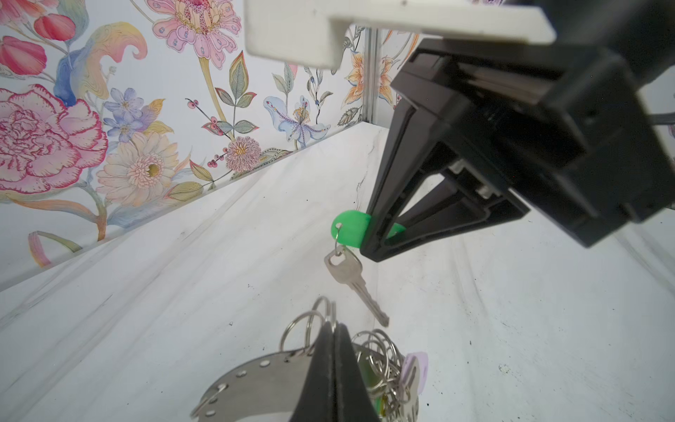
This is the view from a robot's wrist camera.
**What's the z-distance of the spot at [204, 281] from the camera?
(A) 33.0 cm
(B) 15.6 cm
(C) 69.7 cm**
(A) 33.0 cm

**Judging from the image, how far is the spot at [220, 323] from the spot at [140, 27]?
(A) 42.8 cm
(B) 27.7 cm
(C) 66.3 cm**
(A) 42.8 cm

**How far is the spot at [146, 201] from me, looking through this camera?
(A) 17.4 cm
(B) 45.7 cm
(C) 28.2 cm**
(B) 45.7 cm

